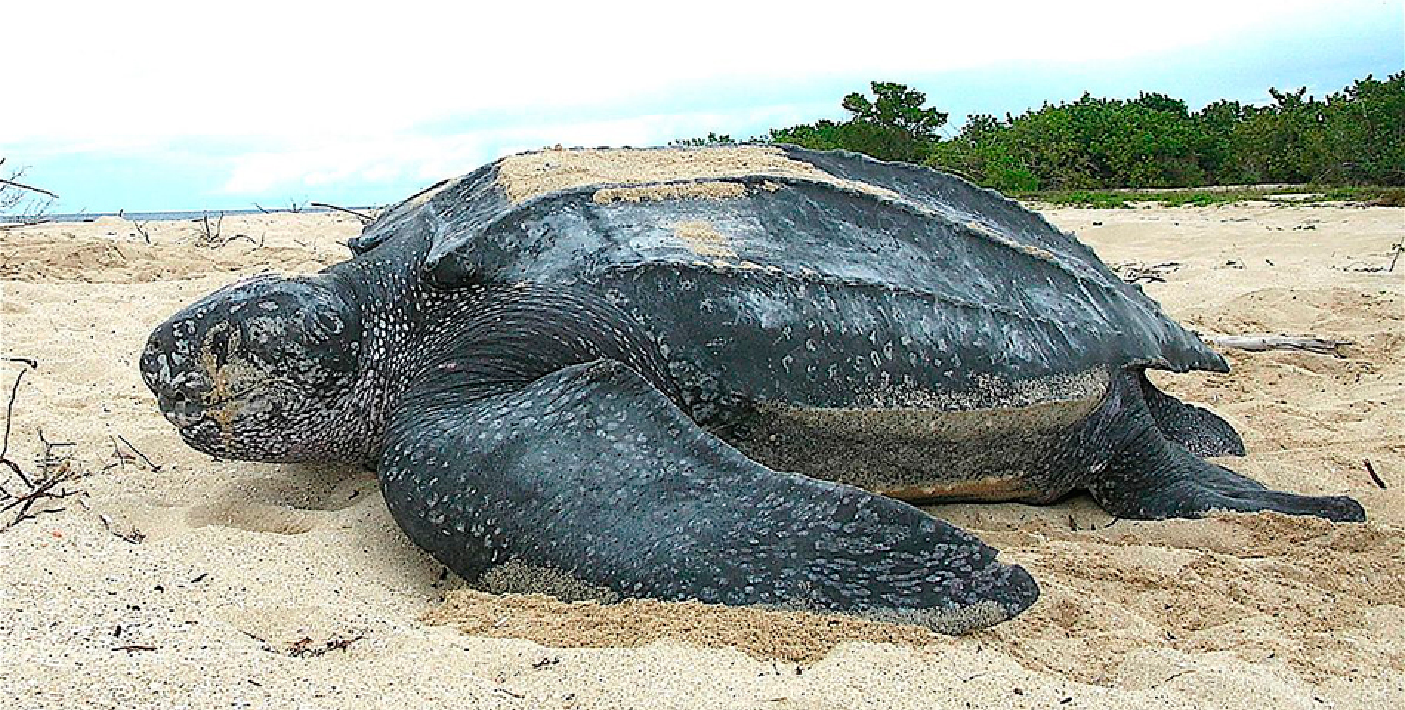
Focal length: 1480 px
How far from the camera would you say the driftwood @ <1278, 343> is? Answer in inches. Approx. 131.9 in.
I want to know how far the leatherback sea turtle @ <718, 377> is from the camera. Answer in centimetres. Approx. 202.1 cm.
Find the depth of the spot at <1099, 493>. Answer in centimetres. Approx. 236.1 cm.
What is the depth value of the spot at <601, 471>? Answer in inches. Approx. 71.0 in.
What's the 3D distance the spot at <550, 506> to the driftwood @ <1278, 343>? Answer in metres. Approx. 2.169 m.
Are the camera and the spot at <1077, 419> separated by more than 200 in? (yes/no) No.
